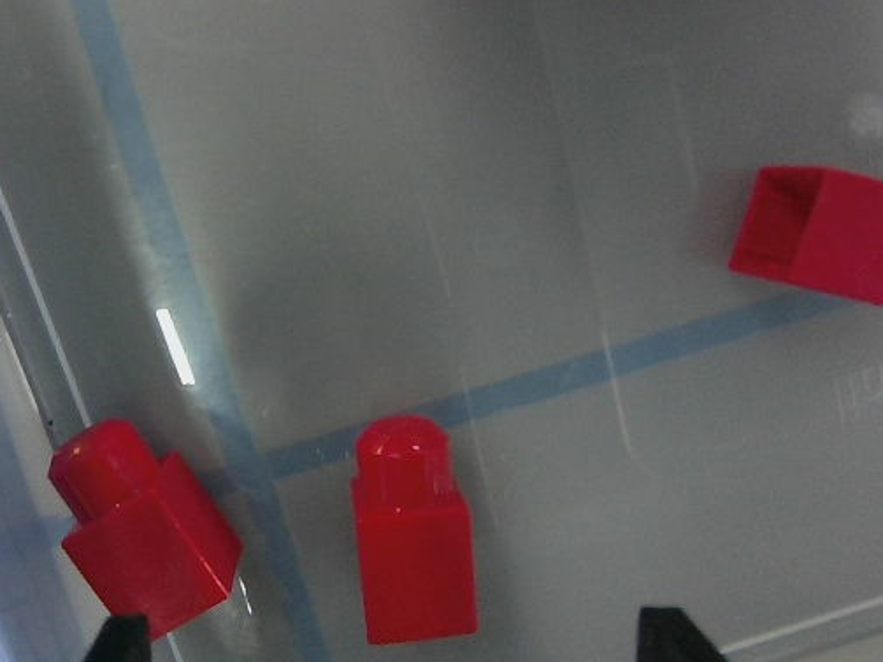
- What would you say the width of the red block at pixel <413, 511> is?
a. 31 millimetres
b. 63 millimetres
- a.
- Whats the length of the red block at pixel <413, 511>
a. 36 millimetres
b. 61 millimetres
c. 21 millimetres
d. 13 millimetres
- b.
